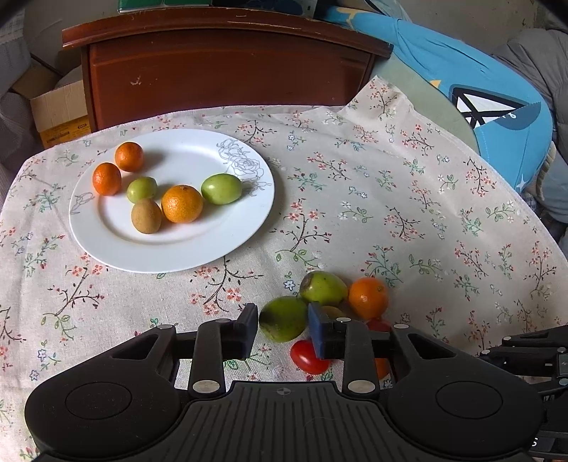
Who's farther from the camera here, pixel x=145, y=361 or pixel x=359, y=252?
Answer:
pixel x=359, y=252
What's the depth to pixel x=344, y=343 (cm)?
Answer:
approx. 10.6cm
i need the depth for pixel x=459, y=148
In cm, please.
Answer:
approx. 29.5cm
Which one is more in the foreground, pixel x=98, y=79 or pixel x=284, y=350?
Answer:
pixel x=284, y=350
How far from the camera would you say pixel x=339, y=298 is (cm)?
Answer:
approx. 18.5cm
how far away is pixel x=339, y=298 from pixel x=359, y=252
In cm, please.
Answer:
approx. 7.2cm
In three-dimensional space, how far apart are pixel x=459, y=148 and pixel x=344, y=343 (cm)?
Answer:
approx. 34.1cm
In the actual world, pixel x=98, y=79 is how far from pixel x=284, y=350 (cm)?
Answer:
approx. 37.2cm
